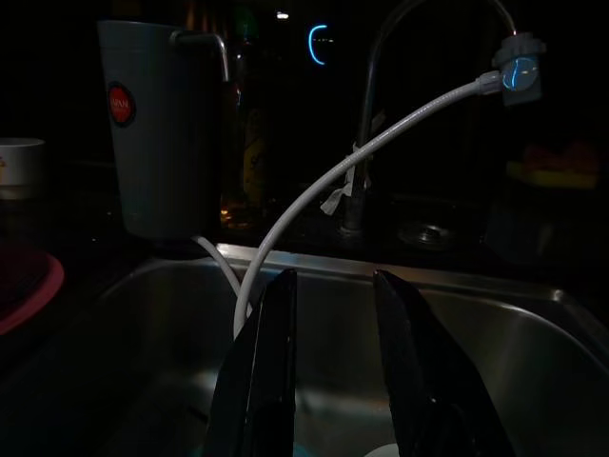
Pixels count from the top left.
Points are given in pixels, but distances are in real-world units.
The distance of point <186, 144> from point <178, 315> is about 8 inches.
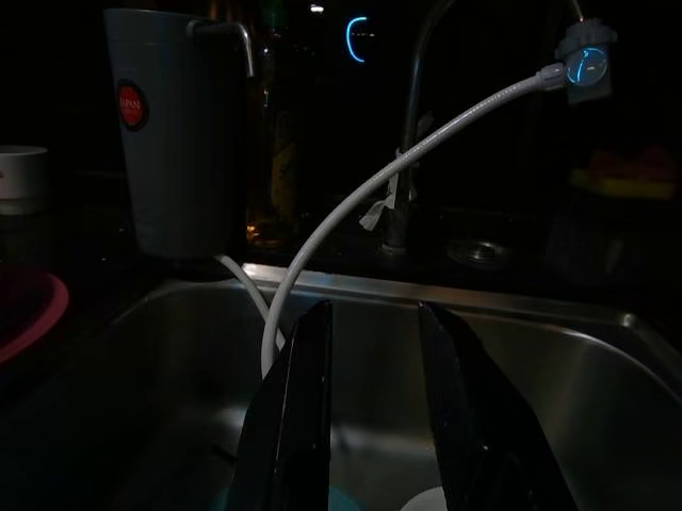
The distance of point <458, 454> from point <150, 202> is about 17 inches.
